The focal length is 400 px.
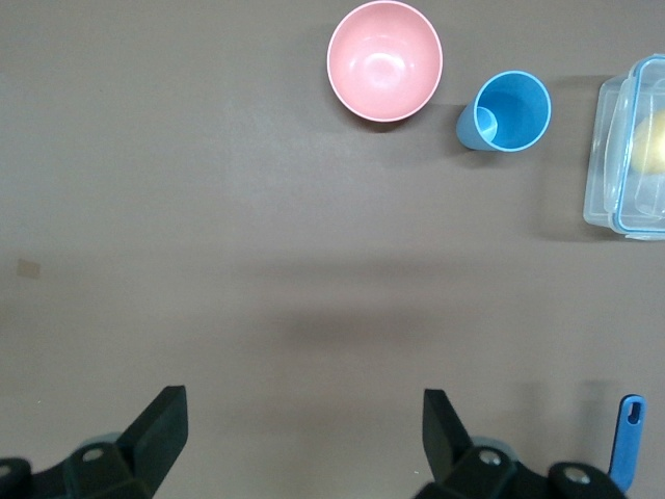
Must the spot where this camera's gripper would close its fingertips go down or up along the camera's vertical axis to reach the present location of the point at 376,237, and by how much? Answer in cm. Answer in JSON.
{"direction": "up", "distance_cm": 7.8}

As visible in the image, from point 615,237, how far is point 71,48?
0.77 meters

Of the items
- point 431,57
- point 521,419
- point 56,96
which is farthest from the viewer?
point 521,419

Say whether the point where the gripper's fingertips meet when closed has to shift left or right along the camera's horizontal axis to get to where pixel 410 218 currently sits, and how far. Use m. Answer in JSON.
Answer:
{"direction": "right", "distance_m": 0.113}

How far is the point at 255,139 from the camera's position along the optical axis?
0.53m

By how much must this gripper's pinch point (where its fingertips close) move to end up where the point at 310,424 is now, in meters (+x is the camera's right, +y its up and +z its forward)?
(-0.026, -0.193, 0.419)

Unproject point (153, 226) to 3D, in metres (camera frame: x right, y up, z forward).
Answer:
(-0.245, 0.034, 0.540)

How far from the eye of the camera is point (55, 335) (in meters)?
0.56

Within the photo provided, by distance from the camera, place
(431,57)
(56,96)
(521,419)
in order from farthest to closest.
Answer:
(521,419)
(56,96)
(431,57)

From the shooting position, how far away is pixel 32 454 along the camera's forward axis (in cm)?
58.3

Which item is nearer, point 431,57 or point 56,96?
point 431,57

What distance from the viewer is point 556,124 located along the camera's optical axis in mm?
530

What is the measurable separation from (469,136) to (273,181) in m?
0.25

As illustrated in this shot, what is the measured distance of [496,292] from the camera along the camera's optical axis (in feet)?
1.84

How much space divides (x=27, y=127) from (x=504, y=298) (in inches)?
26.77

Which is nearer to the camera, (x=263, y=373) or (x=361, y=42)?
(x=361, y=42)

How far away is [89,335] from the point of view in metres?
0.56

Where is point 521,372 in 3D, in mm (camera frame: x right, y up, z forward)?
(268, -175, 576)

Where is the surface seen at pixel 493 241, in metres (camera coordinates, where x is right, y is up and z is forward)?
(0.216, 0.013, 0.550)

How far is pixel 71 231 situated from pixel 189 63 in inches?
10.81

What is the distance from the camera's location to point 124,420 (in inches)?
22.75

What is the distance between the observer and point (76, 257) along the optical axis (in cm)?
54.5

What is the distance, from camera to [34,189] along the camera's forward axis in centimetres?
53.2

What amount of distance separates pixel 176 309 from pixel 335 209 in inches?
10.23

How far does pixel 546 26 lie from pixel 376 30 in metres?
0.22

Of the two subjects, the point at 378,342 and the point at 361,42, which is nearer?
the point at 361,42

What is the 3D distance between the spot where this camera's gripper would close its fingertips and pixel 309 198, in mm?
397
